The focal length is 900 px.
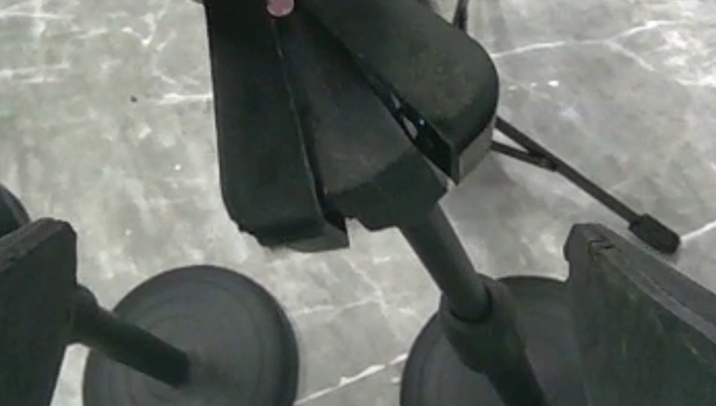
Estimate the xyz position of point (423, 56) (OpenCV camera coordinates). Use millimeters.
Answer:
(14, -31, 188)

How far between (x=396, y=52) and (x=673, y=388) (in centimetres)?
10.4

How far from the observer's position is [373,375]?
16.79 inches

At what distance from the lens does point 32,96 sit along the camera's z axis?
1.820ft

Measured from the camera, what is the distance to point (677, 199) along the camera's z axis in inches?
16.45

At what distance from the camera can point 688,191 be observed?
1.370ft

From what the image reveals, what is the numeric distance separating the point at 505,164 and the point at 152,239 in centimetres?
19.3

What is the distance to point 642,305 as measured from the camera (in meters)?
0.112

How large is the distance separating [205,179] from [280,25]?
308 mm

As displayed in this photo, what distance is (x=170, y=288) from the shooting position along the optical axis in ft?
1.513

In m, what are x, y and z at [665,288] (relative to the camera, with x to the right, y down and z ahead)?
(0.038, 0.011, 0.113)

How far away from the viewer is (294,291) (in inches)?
17.85

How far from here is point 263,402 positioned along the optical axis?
0.425 meters

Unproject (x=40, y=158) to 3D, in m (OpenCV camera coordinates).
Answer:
(-0.190, -0.027, 0.532)

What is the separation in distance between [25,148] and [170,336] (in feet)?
0.568

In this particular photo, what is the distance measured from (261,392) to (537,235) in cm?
14.9

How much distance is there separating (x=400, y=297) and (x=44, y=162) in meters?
0.237

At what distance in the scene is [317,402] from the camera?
1.407 ft
